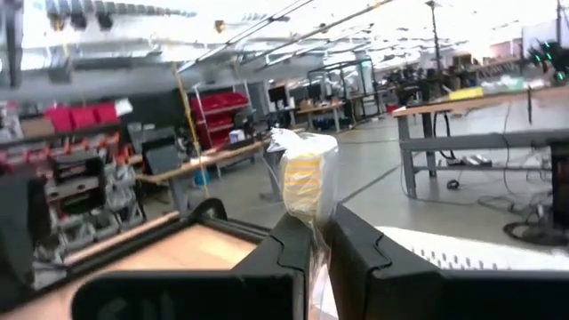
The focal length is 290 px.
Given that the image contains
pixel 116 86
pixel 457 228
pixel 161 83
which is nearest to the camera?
pixel 457 228

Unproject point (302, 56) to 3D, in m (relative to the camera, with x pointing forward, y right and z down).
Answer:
(5.775, 0.342, -2.111)

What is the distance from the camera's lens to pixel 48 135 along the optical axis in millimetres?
1806

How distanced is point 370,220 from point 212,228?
76.96 inches

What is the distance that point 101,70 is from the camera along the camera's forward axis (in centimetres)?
446.6

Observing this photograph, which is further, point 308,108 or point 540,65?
point 308,108

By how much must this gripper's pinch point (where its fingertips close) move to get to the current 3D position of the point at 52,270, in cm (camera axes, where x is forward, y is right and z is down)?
(46.6, -48.4, 20.3)

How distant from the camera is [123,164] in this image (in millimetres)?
2057

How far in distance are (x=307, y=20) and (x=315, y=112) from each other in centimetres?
177.6

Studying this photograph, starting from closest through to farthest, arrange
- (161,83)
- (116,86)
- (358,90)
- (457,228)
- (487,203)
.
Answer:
(457,228) → (487,203) → (116,86) → (161,83) → (358,90)

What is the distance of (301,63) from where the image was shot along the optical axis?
5.804 metres

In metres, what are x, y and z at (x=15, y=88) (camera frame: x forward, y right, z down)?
(3.890, -3.696, -0.996)

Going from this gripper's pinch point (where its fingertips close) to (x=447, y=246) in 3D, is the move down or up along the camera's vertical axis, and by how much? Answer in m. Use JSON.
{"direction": "down", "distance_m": 0.069}

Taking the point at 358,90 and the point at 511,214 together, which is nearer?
the point at 511,214

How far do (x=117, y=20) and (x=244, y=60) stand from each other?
2.211 m

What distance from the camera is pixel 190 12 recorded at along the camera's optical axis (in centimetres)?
443.1

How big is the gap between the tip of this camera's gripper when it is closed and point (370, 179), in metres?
3.448

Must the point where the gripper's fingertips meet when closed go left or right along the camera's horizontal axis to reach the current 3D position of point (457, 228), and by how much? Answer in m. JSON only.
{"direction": "right", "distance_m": 1.195}

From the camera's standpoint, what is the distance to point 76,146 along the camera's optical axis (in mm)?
1901

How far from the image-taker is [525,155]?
2.089 m

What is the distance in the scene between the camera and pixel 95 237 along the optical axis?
1.930 metres

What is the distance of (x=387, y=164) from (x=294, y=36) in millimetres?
3253

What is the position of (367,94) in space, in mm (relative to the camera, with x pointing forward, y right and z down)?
(5783, 1651, -1343)

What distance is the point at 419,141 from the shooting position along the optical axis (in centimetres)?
252.4

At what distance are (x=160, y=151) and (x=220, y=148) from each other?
28.57 inches

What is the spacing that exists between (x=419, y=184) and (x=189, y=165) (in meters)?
2.215

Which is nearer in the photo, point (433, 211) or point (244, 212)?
point (433, 211)
